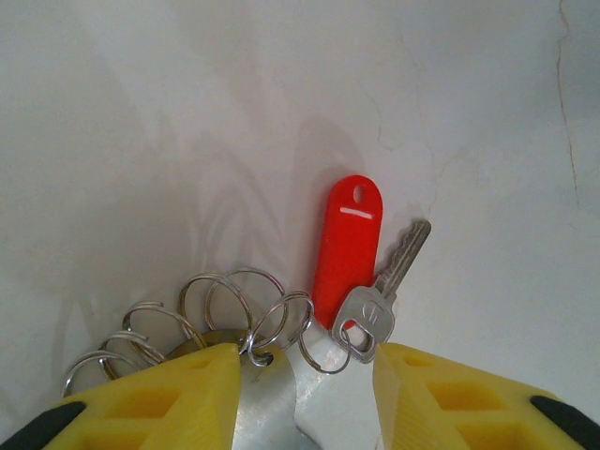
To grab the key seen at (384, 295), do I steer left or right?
Should be right.
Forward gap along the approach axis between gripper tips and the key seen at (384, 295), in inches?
Approximately 1.2 inches.
